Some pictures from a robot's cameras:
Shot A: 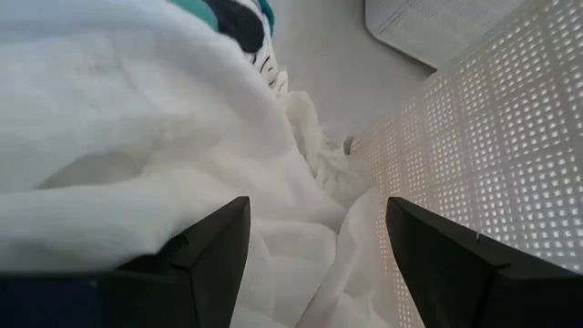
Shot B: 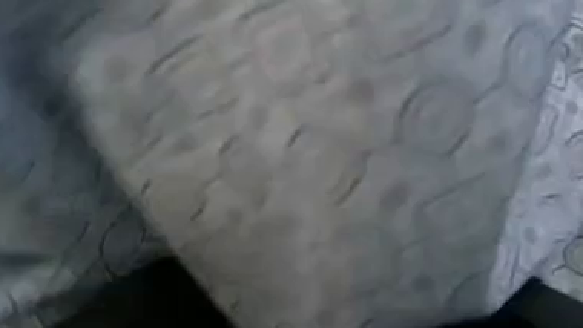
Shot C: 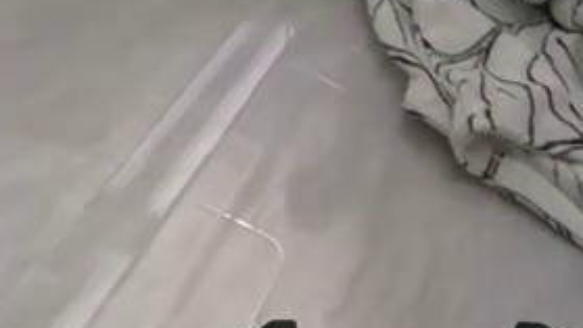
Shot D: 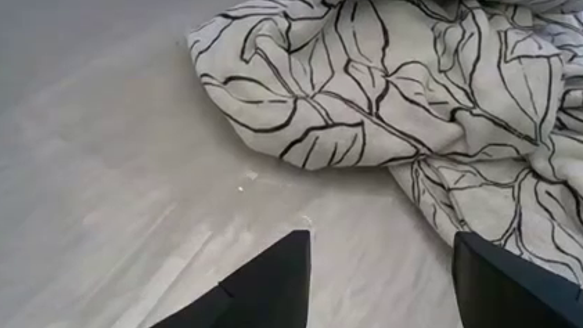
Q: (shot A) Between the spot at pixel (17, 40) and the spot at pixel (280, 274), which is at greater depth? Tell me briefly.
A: The spot at pixel (280, 274), I'd say.
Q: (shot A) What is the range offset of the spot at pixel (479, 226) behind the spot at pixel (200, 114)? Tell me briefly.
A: Around 3.8 cm, I think.
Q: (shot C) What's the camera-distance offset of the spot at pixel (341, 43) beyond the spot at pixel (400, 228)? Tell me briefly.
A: Approximately 4.5 cm.
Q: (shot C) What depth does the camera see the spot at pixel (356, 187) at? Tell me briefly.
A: Around 19.6 cm.
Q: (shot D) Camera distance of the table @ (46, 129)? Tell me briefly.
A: Close to 18.2 cm.
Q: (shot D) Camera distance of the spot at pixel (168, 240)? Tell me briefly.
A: The camera is 16.3 cm from the spot at pixel (168, 240).
